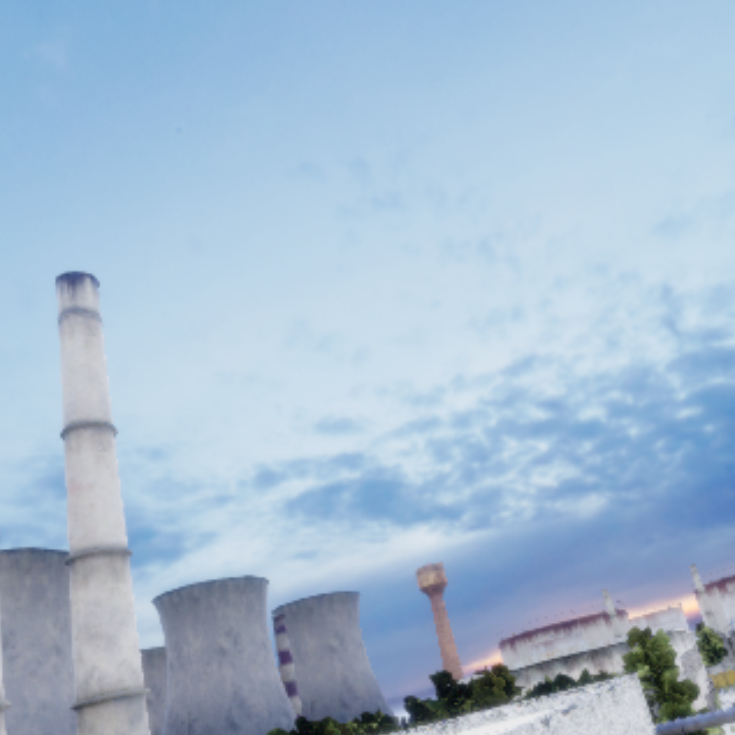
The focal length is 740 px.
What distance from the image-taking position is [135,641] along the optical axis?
32.3m

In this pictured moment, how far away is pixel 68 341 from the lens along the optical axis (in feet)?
125

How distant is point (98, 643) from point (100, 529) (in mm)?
4948

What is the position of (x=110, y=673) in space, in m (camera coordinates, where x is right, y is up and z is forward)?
(-10.47, -12.88, 30.79)

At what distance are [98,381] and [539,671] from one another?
1584 inches

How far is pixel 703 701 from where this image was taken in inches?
2582

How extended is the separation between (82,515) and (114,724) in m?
9.08

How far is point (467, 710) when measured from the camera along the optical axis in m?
43.3

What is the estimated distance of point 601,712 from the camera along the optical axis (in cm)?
2161

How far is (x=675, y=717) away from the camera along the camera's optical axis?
35.9 meters

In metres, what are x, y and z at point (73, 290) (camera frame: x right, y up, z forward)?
(-14.47, 3.45, 39.40)

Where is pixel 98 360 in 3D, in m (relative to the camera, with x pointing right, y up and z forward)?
(-12.93, -0.02, 38.11)

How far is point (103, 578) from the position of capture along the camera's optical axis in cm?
3267

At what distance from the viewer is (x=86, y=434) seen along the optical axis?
117 ft

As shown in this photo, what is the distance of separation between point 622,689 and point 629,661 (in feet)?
41.8

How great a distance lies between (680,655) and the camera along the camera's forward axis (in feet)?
180

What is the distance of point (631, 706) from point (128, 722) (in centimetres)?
2055
